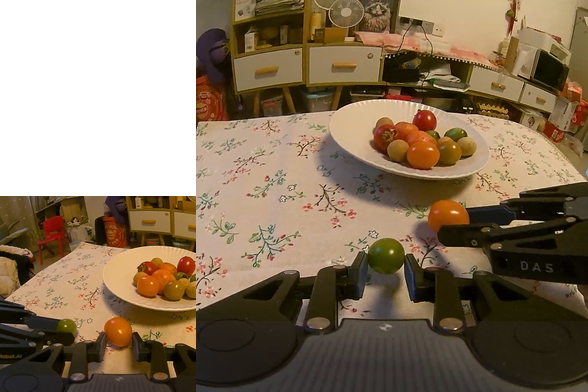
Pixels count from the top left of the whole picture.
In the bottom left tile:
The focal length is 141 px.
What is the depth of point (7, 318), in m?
0.14
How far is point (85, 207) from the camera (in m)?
1.54
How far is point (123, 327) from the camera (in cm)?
14.0
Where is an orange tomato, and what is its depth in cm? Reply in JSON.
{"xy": [118, 331], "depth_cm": 13.7}
